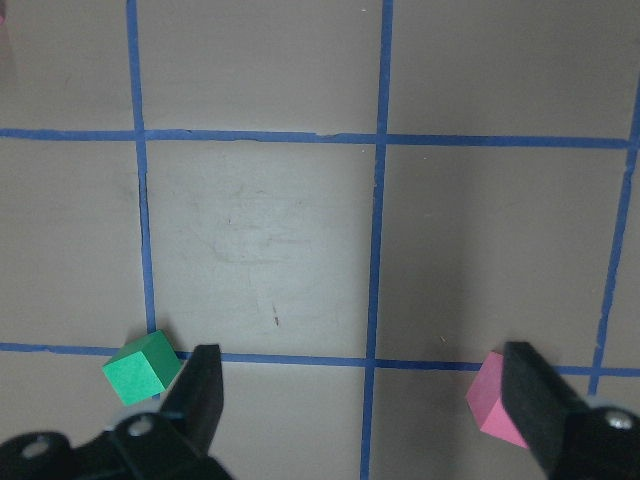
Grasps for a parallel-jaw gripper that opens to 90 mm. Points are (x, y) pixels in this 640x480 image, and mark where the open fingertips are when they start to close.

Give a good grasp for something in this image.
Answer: [[108, 344], [181, 378]]

